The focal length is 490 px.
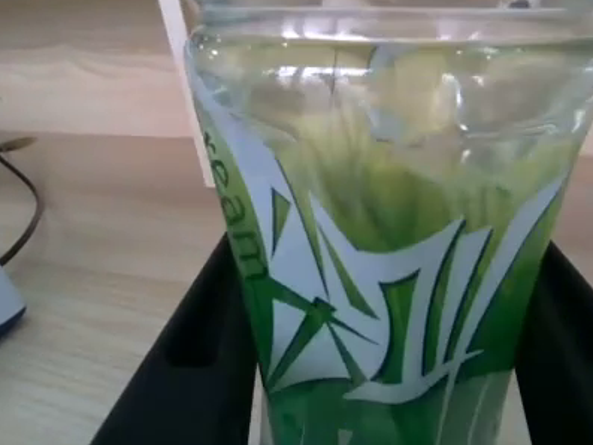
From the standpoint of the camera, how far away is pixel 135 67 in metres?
0.487

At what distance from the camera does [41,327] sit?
259mm

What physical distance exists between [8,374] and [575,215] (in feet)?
0.987

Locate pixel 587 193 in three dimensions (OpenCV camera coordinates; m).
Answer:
(0.177, -0.018, 0.279)

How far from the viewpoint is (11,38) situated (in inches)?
21.59

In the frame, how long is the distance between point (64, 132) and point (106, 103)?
8.9 centimetres

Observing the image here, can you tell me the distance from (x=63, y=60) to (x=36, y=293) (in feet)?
1.081

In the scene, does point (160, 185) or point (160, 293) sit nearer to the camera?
point (160, 293)

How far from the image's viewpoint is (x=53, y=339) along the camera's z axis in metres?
0.247

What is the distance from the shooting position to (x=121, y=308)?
0.258m

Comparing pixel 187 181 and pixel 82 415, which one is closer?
pixel 82 415

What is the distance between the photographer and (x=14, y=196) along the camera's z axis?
435 millimetres

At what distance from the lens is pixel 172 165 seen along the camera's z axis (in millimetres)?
428

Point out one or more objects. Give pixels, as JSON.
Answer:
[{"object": "bottle", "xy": [392, 268]}]

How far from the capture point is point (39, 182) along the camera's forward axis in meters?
0.452

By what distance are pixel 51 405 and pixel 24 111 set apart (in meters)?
0.500

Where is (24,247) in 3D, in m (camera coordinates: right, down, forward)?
(-0.182, 0.017, 0.346)
